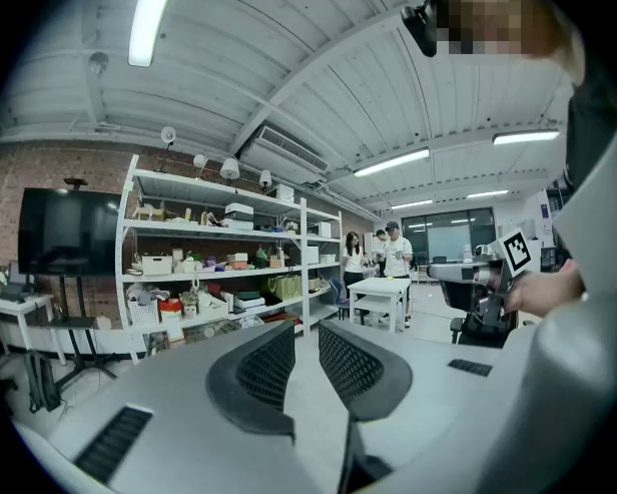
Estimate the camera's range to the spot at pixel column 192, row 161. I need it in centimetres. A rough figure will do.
152 centimetres

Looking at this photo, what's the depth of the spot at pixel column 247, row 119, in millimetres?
1434 millimetres

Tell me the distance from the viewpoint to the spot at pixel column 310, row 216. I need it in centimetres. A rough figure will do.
241 centimetres

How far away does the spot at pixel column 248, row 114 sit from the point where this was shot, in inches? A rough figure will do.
54 inches

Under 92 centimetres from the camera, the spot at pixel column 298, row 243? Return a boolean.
false

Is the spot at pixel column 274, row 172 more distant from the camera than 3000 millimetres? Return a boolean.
false

